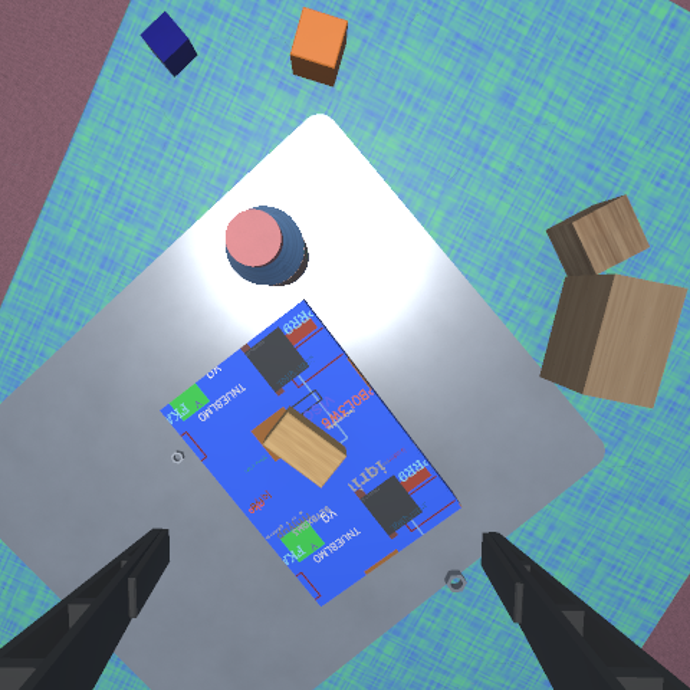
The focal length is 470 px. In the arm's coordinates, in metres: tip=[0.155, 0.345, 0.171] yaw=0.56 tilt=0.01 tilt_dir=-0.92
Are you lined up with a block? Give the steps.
Block: at (305, 446)
Spot straight below the gripper: (325, 399)
Error right in the image ≈ -0.015 m
Error up in the image ≈ -0.032 m
Image right, in the arm's axes = (cos(yaw), sin(yaw)) = (cos(0.56), sin(0.56)) = (0.847, 0.531)
Image up, in the arm's axes = (-sin(yaw), cos(yaw)) = (-0.531, 0.847)
Move = error right * image right + error up * image up = -0.015 * (0.847, 0.531) + (-0.032) * (-0.531, 0.847) = (0.004, -0.035) m
New position = tip + move = (0.155, 0.345) + (0.004, -0.035) = (0.159, 0.310) m
Distance to move = sqrt(0.004^2 + (-0.035)^2) = 0.035 m
Lined up (within 0.02 m)? 0.035 >= 0.02, so no
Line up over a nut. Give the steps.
Nut: at (459, 584)
Spot straight below the gripper: (325, 399)
Error right in the image ≈ 0.121 m
Error up in the image ≈ -0.178 m
Image right, in the arm's axes = (cos(yaw), sin(yaw)) = (cos(0.56), sin(0.56)) = (0.847, 0.531)
Image up, in the arm's axes = (-sin(yaw), cos(yaw)) = (-0.531, 0.847)
Move = error right * image right + error up * image up = 0.121 * (0.847, 0.531) + (-0.178) * (-0.531, 0.847) = (0.197, -0.087) m
New position = tip + move = (0.155, 0.345) + (0.197, -0.087) = (0.352, 0.258) m
Distance to move = sqrt(0.197^2 + (-0.087)^2) = 0.215 m
Lined up before the move (within 0.02 m)? 0.215 >= 0.02, so no
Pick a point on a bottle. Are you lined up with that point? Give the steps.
Bottle: at (263, 246)
Spot straight below the gripper: (325, 399)
Error right in the image ≈ -0.033 m
Error up in the image ≈ 0.111 m
Image right, in the arm's axes = (cos(yaw), sin(yaw)) = (cos(0.56), sin(0.56)) = (0.847, 0.531)
Image up, in the arm's axes = (-sin(yaw), cos(yaw)) = (-0.531, 0.847)
Move = error right * image right + error up * image up = -0.033 * (0.847, 0.531) + 0.111 * (-0.531, 0.847) = (-0.087, 0.076) m
New position = tip + move = (0.155, 0.345) + (-0.087, 0.076) = (0.068, 0.421) m
Distance to move = sqrt((-0.087)^2 + 0.076^2) = 0.116 m
Lined up (within 0.02 m)? 0.116 >= 0.02, so no
